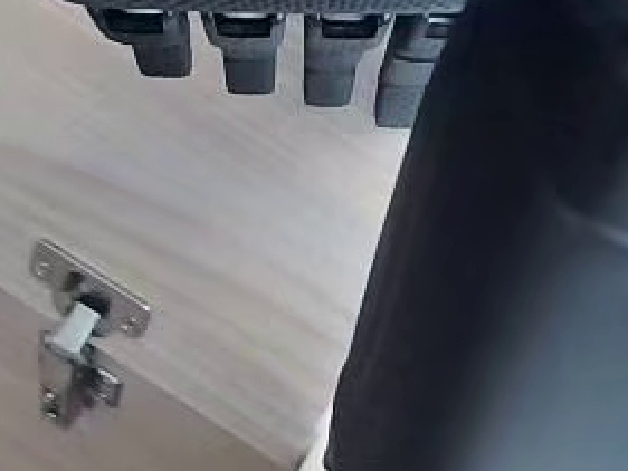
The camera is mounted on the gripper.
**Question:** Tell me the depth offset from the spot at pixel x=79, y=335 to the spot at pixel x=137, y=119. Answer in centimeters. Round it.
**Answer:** -5 cm

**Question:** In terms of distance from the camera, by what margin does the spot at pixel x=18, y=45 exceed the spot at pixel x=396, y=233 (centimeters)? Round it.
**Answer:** 15 cm

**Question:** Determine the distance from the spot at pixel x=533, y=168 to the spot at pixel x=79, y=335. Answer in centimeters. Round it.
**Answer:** 25 cm

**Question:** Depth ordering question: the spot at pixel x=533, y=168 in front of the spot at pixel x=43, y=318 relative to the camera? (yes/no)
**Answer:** yes

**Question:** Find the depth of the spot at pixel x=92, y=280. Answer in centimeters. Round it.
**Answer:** 26 cm

